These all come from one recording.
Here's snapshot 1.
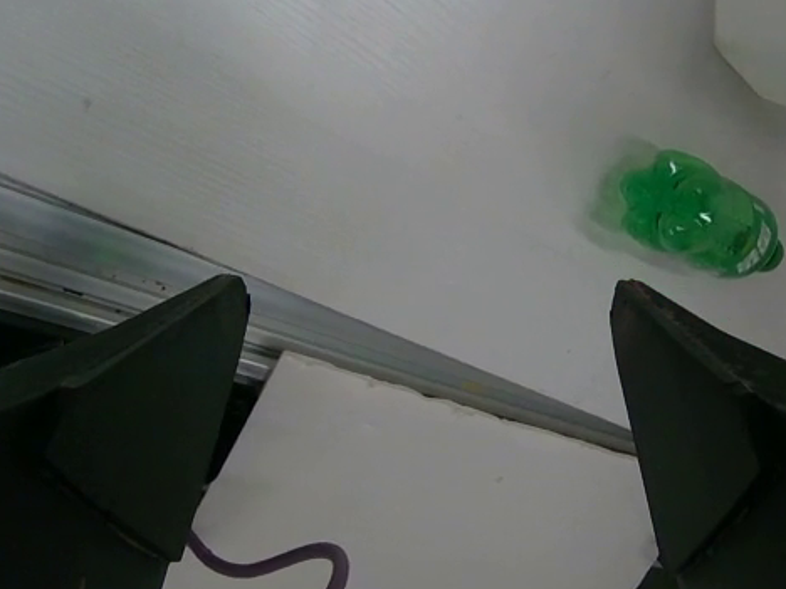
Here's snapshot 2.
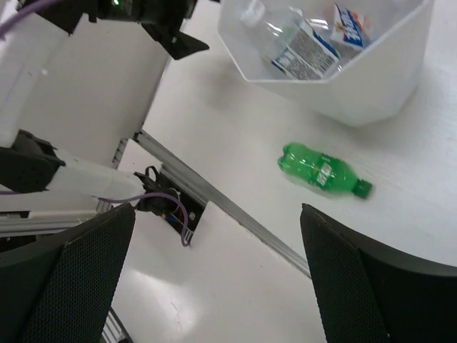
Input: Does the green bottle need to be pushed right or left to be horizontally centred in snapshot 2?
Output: left
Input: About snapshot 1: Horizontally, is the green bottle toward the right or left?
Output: right
